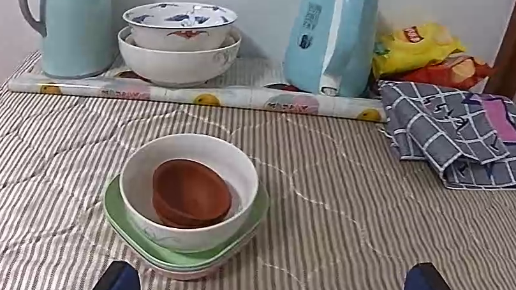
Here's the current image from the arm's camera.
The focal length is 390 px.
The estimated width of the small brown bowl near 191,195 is 7.1 centimeters.
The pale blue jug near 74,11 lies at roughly 50.9 centimeters from the camera.
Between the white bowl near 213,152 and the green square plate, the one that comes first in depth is the green square plate.
